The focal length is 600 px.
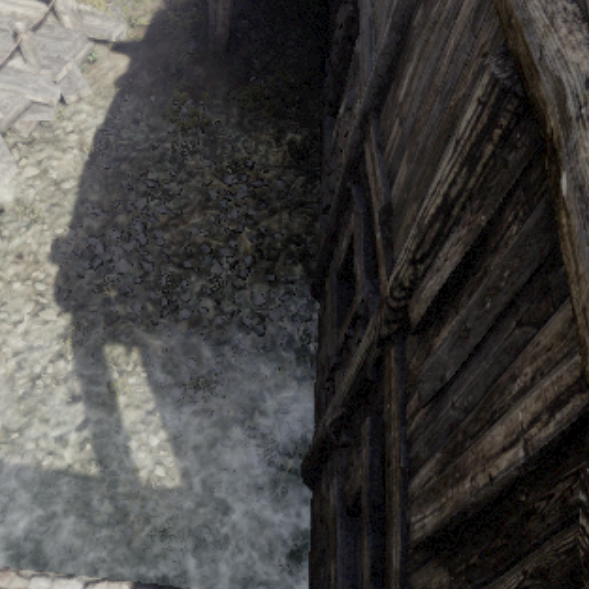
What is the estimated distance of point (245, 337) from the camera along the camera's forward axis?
8955mm

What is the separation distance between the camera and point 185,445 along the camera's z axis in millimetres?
8134

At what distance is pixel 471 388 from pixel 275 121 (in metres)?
8.67

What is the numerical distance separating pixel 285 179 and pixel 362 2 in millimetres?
3614

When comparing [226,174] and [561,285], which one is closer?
[561,285]

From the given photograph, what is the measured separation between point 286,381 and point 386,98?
4.47m

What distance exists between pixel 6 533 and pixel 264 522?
3140mm

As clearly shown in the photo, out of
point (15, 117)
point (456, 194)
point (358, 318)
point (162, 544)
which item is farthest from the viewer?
point (15, 117)

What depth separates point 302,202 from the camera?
10.2 meters

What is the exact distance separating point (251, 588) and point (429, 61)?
20.0ft

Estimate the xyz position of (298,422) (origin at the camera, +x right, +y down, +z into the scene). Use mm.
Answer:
(20, 1680, 8391)

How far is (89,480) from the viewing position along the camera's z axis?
782 centimetres

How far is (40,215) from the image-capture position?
31.4 ft

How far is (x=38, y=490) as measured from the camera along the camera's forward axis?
7718mm

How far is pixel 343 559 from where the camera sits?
5.32 meters

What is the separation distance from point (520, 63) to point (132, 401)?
22.9 feet

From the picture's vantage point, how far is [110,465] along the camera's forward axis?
312 inches

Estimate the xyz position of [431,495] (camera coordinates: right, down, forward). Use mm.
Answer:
(674, 989, 3220)

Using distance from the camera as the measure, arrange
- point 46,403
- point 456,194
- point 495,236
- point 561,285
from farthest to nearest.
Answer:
point 46,403
point 456,194
point 495,236
point 561,285

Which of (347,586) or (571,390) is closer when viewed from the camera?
(571,390)

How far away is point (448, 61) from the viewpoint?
155 inches

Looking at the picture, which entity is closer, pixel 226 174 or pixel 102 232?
pixel 102 232

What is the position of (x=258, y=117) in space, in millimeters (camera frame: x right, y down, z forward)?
(-681, -3318, 10892)
